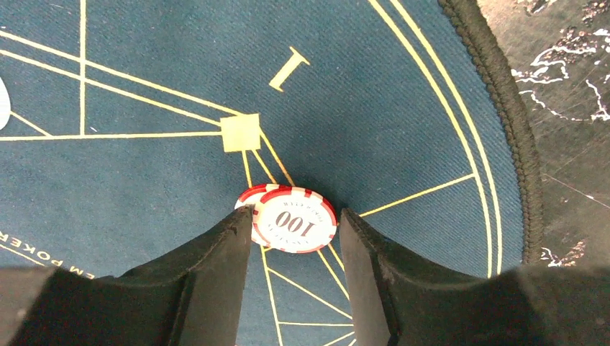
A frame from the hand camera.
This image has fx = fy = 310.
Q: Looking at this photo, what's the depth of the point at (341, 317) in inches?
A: 7.9
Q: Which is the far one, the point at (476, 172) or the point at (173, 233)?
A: point at (173, 233)
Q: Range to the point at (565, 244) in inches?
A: 6.2
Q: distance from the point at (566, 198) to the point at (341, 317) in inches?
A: 5.5
